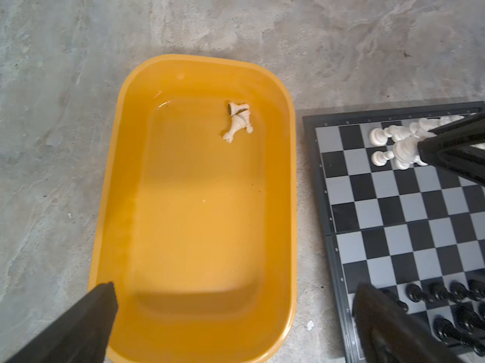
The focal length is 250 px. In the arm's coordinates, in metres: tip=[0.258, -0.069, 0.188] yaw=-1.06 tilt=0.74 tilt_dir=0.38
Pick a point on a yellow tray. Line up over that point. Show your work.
Yellow tray: pixel (195, 250)
Where the gripper would land: (211, 250)
Error right in the picture ≈ -0.017 m
Error up in the picture ≈ 0.000 m
Picture right, in the arm's axes = (cos(yaw), sin(yaw)) = (cos(-1.06), sin(-1.06)) = (0.489, -0.872)
Picture up, in the arm's axes = (-sin(yaw), cos(yaw)) = (0.872, 0.489)
Move = error right * picture right + error up * picture up = -0.017 * (0.489, -0.872) + 0.000 * (0.872, 0.489) = (-0.008, 0.015) m
New position = tip + move = (0.258, -0.069) + (-0.008, 0.015) = (0.250, -0.054) m
Length of the move = sqrt((-0.008)^2 + 0.015^2) = 0.017 m
Lined up to begin with (within 0.02 m)? 0.017 < 0.02, so yes
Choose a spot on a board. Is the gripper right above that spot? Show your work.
Board: pixel (418, 226)
Where the gripper would land: (211, 250)
Error right in the picture ≈ 0.226 m
Error up in the picture ≈ 0.021 m
Picture right, in the arm's axes = (cos(yaw), sin(yaw)) = (cos(-1.06), sin(-1.06)) = (0.489, -0.872)
Picture up, in the arm's axes = (-sin(yaw), cos(yaw)) = (0.872, 0.489)
Move = error right * picture right + error up * picture up = 0.226 * (0.489, -0.872) + 0.021 * (0.872, 0.489) = (0.129, -0.187) m
New position = tip + move = (0.258, -0.069) + (0.129, -0.187) = (0.387, -0.256) m
Length of the move = sqrt(0.129^2 + (-0.187)^2) = 0.227 m
Lined up (within 0.02 m)? 0.227 >= 0.02, so no
